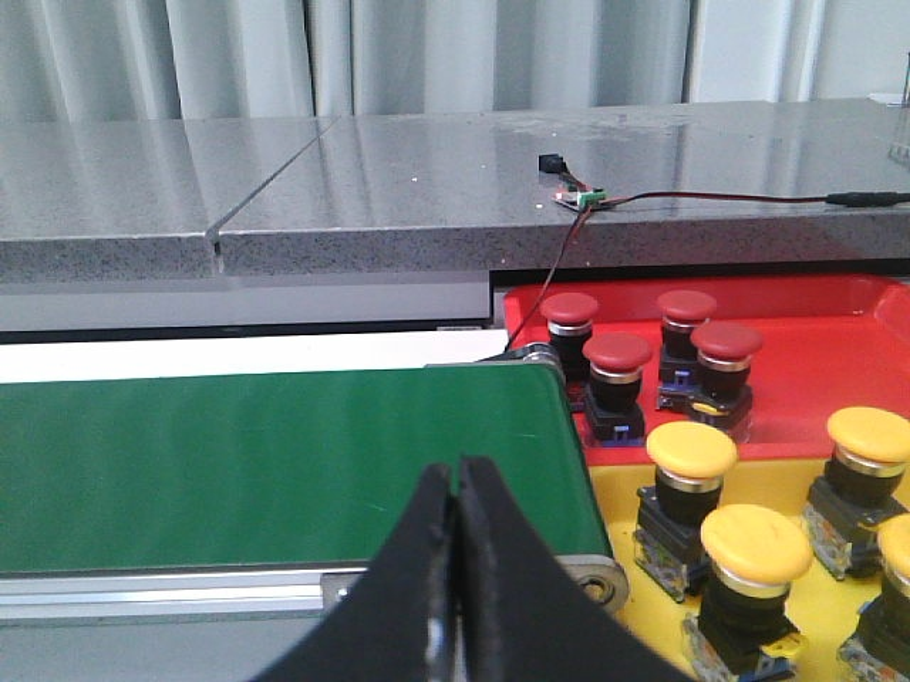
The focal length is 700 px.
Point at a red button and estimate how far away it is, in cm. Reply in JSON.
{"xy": [718, 340], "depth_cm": 39.9}
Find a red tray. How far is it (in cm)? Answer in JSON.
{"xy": [835, 330], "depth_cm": 57.0}
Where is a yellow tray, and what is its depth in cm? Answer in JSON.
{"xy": [822, 604], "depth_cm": 32.5}
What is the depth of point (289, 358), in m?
0.569
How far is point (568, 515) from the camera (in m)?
0.284
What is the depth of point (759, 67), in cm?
112.0
